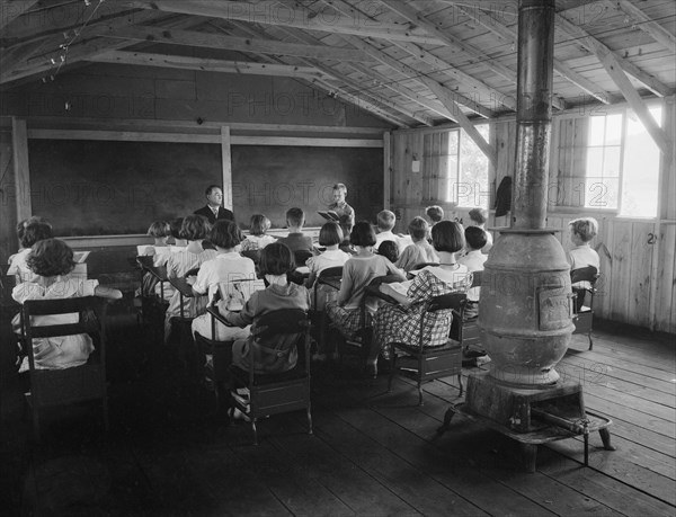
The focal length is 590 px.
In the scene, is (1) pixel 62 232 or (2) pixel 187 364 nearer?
(2) pixel 187 364

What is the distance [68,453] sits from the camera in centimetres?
335

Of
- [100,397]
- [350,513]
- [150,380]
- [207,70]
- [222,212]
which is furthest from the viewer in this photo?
[207,70]

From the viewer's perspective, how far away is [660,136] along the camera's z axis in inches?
237

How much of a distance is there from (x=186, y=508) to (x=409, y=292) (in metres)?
1.95

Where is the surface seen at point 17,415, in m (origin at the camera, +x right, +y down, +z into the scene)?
(-2.15, 1.05, 3.92)

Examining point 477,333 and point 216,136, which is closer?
point 477,333

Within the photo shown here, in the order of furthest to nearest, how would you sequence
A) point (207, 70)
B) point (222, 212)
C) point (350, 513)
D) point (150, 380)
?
point (207, 70)
point (222, 212)
point (150, 380)
point (350, 513)

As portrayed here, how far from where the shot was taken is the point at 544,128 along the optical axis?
3.25m

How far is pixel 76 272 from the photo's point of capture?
14.7 feet

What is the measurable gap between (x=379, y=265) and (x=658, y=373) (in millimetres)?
2595

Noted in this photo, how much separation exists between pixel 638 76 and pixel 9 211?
8.26 metres

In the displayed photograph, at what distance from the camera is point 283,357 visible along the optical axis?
3.56m

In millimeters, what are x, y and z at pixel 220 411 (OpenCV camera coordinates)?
(-796, 1036, 3957)

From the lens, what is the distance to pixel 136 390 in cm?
438

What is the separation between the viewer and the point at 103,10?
6.21m

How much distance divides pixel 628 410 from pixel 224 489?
2851 millimetres

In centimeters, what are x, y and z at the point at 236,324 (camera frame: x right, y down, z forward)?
(-61, 40, 350)

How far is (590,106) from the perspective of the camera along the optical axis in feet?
22.9

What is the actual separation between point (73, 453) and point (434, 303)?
7.72ft

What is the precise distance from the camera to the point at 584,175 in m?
7.09

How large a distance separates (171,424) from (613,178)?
5.64 metres

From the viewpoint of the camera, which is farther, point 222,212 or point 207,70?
point 207,70
